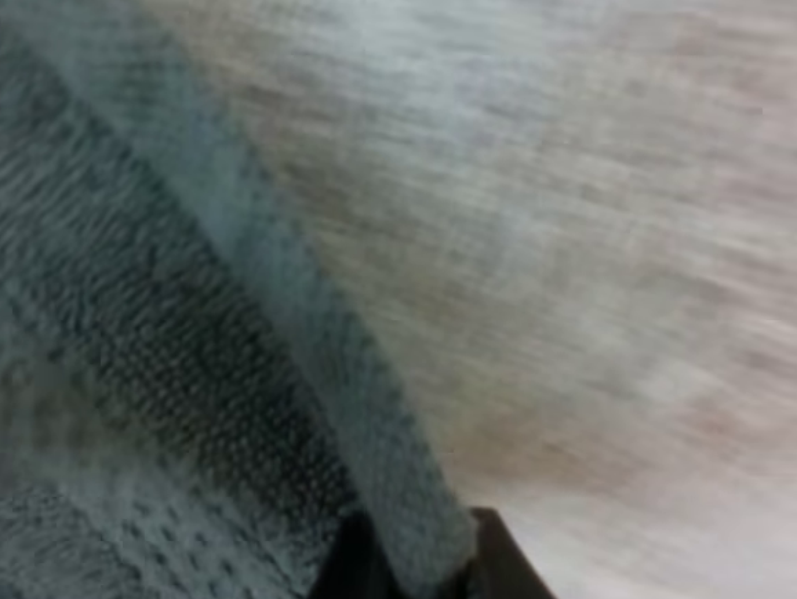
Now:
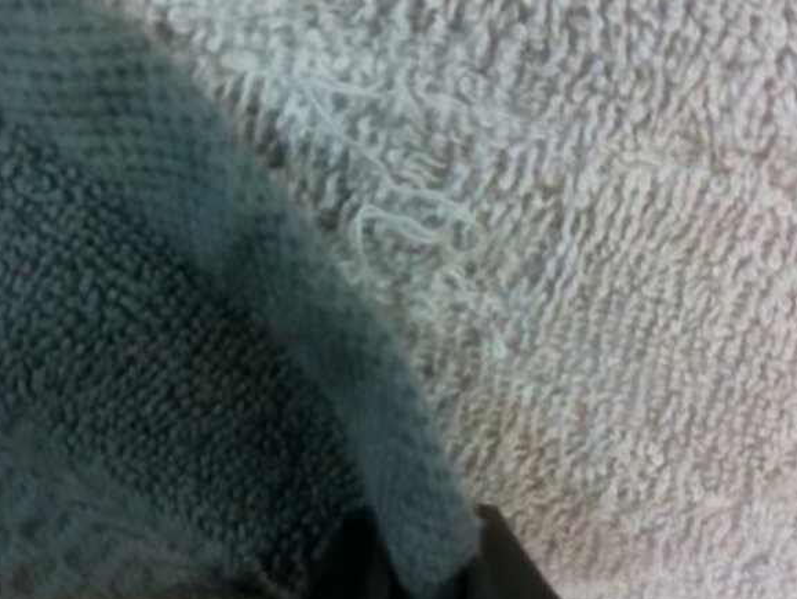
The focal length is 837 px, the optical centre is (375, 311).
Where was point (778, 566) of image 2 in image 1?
out of view
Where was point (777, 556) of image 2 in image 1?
out of view
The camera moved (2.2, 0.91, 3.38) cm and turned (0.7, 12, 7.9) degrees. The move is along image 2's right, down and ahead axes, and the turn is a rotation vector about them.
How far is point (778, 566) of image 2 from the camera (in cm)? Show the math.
Same point in image 1: out of view, so can't triangulate
Depth ≈ 13.0 cm
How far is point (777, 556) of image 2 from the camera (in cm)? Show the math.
Same point in image 1: out of view, so can't triangulate
Depth ≈ 12.9 cm
